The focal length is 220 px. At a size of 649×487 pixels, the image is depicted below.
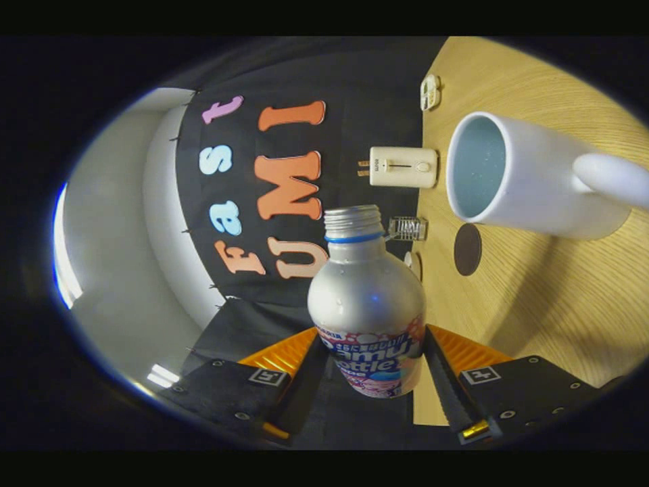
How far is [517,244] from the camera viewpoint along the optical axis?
0.158 m

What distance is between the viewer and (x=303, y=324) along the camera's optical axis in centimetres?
138.4

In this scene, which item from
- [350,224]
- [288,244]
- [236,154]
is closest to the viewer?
[350,224]

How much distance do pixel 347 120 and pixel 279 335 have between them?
55.74 inches

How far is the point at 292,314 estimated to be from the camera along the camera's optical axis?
4.784 ft

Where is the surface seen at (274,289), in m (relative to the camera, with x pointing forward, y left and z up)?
(1.431, 0.346, -0.347)

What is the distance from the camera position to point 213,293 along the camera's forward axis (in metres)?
1.649

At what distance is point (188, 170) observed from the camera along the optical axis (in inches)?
39.52

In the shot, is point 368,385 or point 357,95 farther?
point 357,95

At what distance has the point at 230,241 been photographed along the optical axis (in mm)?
1241

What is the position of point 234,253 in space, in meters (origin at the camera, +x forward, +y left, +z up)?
(1.290, 0.561, -0.062)

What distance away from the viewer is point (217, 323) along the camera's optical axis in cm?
142.7

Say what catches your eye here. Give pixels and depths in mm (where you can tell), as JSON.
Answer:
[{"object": "cream rectangular plug-like box", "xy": [403, 167], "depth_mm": 491}, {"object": "pale block", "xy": [430, 92]}, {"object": "light wood-grain table", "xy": [559, 284]}]

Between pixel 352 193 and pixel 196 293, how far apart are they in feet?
5.528

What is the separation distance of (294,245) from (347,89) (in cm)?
90.4

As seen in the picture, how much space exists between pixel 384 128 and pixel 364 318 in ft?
2.872

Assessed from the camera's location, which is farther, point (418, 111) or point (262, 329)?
point (262, 329)

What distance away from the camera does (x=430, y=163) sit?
45.9cm
